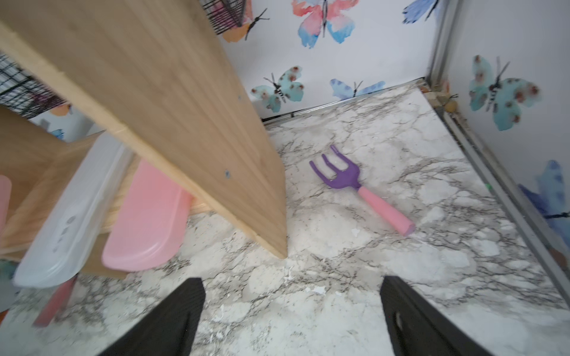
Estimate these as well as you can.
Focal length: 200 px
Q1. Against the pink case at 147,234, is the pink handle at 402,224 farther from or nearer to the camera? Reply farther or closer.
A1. farther

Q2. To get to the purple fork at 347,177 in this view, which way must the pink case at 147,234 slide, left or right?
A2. right

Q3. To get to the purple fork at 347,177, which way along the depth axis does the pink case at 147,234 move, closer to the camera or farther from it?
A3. farther

